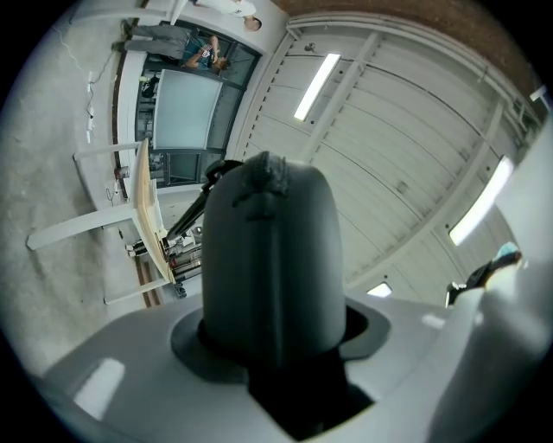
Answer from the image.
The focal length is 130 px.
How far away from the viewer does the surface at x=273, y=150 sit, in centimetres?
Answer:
207.1 centimetres
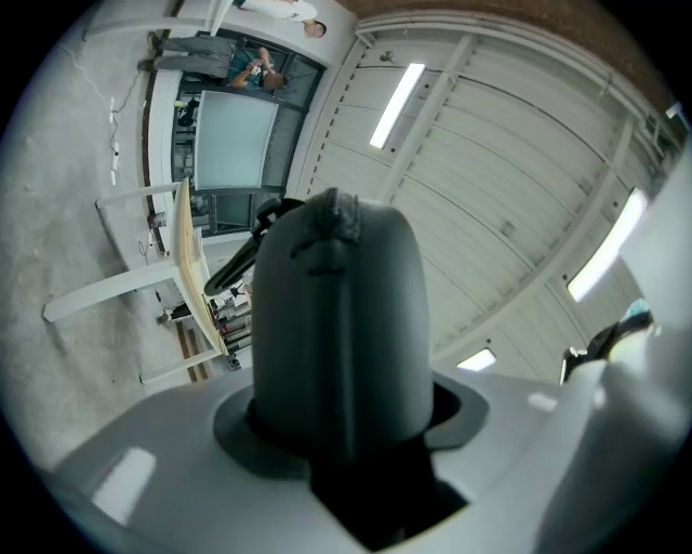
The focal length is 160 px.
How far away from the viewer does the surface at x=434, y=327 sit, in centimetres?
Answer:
179.6 centimetres
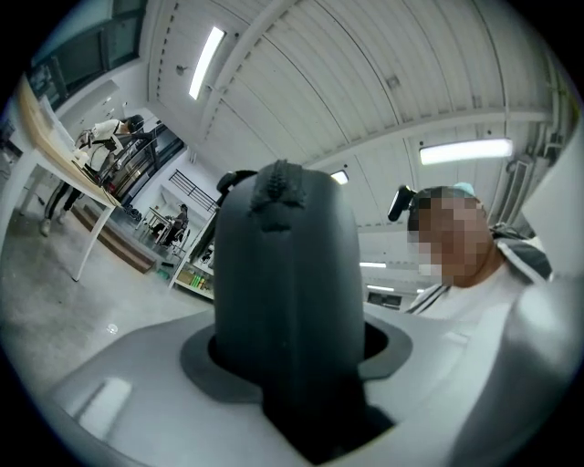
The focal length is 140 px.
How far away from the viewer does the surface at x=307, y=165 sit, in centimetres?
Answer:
210.8 centimetres
